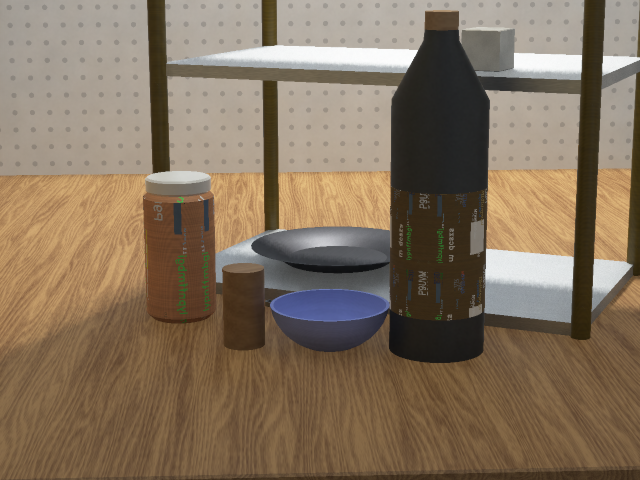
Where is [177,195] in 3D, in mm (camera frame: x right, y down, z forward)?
(-139, -43, 1270)

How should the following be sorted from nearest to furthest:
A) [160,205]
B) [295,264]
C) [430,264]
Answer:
1. [430,264]
2. [160,205]
3. [295,264]

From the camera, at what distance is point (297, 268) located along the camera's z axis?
146.3cm

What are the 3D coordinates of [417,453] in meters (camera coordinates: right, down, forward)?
(0.072, 0.159, 0.969)

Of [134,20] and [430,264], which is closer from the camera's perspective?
[430,264]

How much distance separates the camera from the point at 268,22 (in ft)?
5.262

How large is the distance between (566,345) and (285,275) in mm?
346

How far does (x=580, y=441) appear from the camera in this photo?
991mm

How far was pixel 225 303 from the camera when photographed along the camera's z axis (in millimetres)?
1214

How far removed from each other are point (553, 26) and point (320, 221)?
0.606 metres

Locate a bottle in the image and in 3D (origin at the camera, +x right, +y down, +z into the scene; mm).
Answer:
[438, 201], at (104, -34, 1144)

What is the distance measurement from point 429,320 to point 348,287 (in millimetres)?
227

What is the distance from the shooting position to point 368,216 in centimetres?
180.5

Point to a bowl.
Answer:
(329, 309)

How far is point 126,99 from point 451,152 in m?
1.081

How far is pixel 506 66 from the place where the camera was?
1294 mm

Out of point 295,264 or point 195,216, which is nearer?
point 195,216

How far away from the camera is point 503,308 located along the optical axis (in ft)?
4.277

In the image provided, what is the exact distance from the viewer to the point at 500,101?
2.144 m
